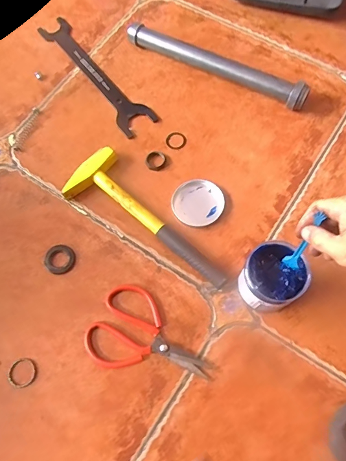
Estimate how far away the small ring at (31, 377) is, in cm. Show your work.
Edge pixels: (22, 358), (22, 388)
Actual size across the line of sight ≈ 4.5 cm
Apparent size = 388 - 358 = 30 px
Focal length ≈ 360 px
Distance from the camera = focal length · actual size / apparent size = 360 · 4.5 / 30 = 54.0 cm
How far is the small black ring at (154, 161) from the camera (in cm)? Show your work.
Edge pixels: (145, 161), (167, 161)
Actual size across the line of sight ≈ 3.9 cm
Apparent size = 167 - 145 = 22 px
Distance from the camera = focal length · actual size / apparent size = 360 · 3.9 / 22 = 63.8 cm
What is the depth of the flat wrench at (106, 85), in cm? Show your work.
Edge pixels: (40, 27), (133, 136)
Actual size across the line of sight ≈ 28.7 cm
Apparent size = √((133 - 40)² + (136 - 27)²) = 143 px
Distance from the camera = focal length · actual size / apparent size = 360 · 28.7 / 143 = 72.3 cm
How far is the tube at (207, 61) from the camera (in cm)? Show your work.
Edge pixels: (126, 33), (306, 98)
Actual size across the line of sight ≈ 36.3 cm
Apparent size = √((306 - 126)² + (98 - 33)²) = 191 px
Distance from the camera = focal length · actual size / apparent size = 360 · 36.3 / 191 = 68.4 cm
